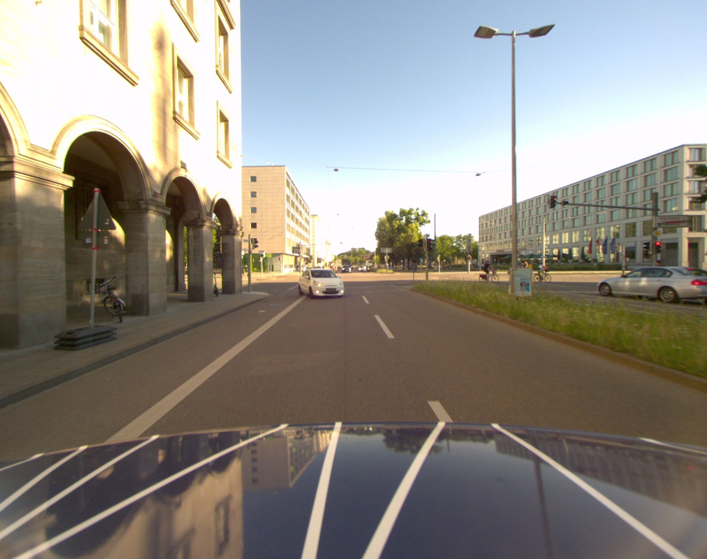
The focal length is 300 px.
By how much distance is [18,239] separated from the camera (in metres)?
5.09

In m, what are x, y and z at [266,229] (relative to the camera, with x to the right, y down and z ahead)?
(-18.98, -10.81, 63.97)

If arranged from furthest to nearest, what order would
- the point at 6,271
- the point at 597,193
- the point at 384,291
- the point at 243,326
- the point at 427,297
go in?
the point at 597,193 → the point at 384,291 → the point at 427,297 → the point at 243,326 → the point at 6,271

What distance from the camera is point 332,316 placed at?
10015 millimetres

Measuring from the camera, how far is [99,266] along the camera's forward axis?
11023 mm

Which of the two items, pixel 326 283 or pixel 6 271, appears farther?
pixel 326 283

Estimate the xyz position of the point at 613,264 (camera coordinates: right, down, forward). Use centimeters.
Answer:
(5104, -302, 6313)

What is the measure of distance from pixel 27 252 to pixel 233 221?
35.0 ft

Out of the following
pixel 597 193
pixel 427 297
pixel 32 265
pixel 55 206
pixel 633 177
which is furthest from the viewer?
pixel 597 193

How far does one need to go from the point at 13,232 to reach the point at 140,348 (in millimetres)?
2928

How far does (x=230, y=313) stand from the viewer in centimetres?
1059

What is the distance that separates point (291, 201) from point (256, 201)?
9.74 m

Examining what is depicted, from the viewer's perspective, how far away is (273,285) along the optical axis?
25.6 meters

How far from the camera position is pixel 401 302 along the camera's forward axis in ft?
41.9

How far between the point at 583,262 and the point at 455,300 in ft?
242

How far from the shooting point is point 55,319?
19.0 feet

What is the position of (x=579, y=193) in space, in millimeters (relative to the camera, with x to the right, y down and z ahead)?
(58614, -22500, 82186)

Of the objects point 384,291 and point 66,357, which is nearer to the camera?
point 66,357

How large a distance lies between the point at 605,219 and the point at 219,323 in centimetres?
9244

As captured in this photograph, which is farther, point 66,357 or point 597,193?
point 597,193

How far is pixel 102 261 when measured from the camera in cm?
1116

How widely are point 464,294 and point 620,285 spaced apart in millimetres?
8427

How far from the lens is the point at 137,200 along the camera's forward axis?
8450 mm
